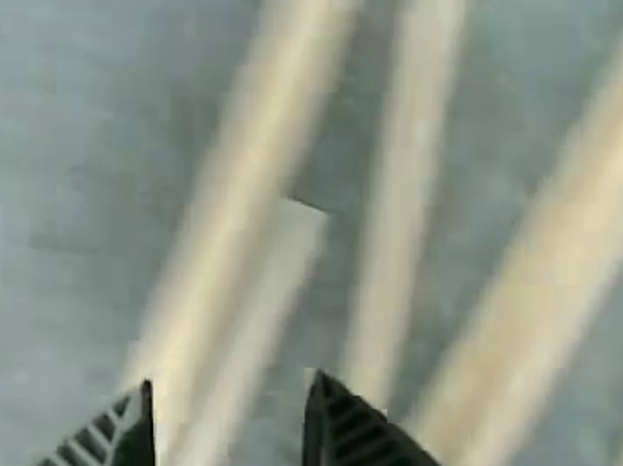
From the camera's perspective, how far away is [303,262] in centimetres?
16.5

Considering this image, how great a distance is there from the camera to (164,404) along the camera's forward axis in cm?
16.3

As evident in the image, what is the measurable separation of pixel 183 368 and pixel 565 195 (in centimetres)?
8.6

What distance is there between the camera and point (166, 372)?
164mm

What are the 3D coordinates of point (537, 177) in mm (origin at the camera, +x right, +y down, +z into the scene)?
(45, -11, 165)

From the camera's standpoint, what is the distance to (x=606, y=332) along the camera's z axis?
0.161 meters

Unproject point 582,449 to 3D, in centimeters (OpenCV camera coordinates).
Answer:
(5.3, 4.3, 15.9)

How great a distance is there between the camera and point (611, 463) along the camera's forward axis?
6.24 inches

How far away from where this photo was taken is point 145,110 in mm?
171

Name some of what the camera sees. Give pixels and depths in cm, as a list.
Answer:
- chopsticks (246, 200): 16.7 cm

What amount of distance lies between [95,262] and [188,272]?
2.1cm

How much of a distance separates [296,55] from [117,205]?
0.051 meters

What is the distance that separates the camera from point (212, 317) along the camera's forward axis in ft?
0.541

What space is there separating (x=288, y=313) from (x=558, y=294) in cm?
5.4

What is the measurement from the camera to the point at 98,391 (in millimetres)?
164
